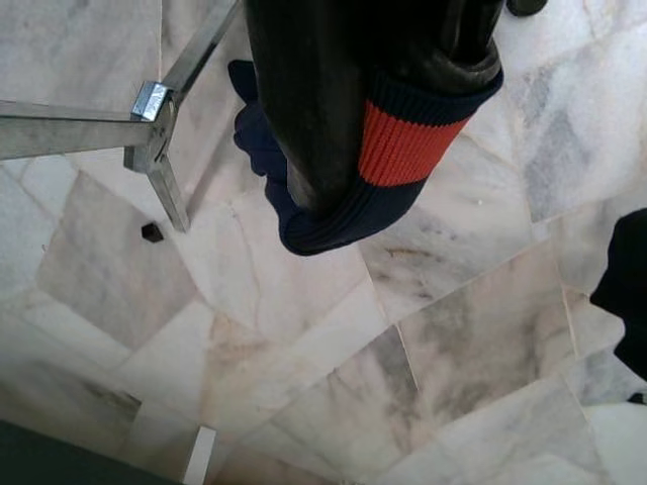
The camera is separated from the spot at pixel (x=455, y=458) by 91.3 centimetres.
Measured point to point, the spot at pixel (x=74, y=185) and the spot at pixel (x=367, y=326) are 57.5 centimetres apart.
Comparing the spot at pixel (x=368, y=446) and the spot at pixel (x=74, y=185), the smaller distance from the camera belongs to the spot at pixel (x=74, y=185).
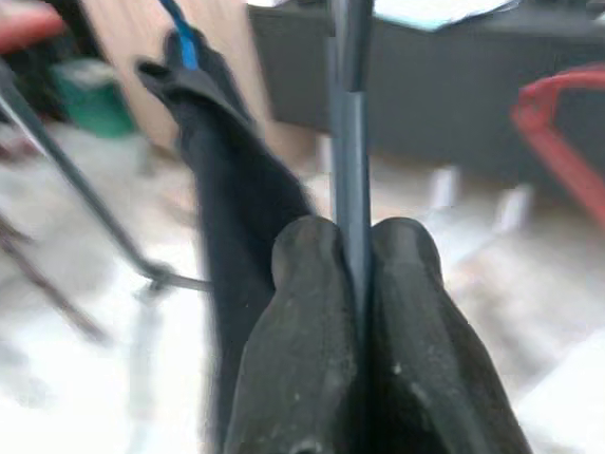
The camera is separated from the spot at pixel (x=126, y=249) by 73.9 centimetres.
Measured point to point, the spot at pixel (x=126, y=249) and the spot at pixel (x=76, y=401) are 51.2 centimetres apart.
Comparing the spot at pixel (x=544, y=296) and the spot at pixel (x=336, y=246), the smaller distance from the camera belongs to the spot at pixel (x=336, y=246).
